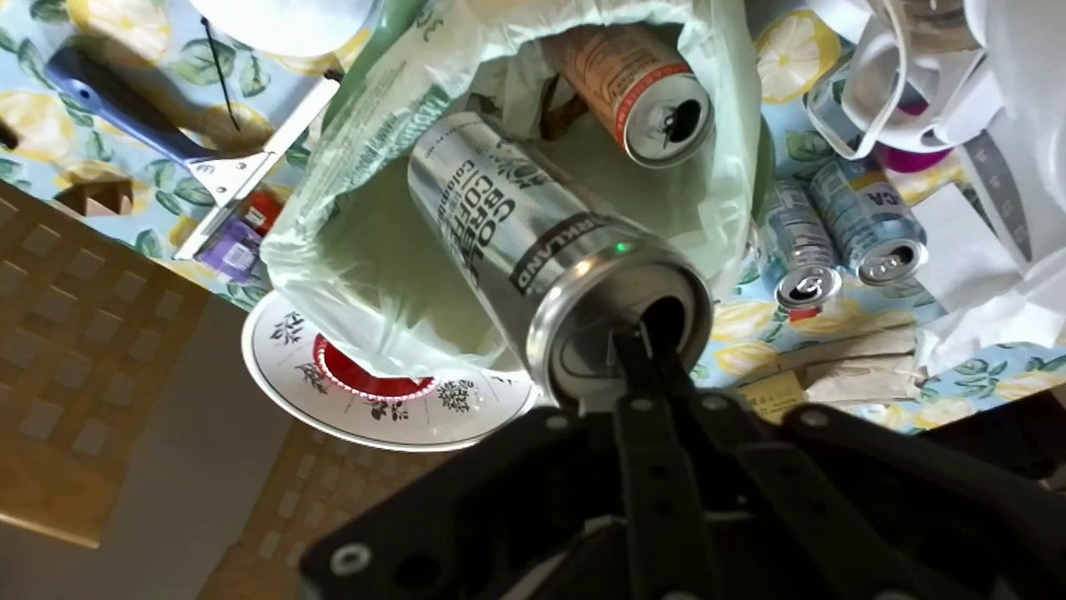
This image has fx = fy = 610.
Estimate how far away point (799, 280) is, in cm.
51.2
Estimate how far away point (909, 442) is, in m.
0.112
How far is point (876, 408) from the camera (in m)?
0.857
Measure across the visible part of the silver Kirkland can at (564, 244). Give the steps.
True span: about 5.0 cm
Edges: (481, 301), (610, 213)
Span in the image = sqrt((610 - 481)^2 + (301 - 213)^2) = 156 px
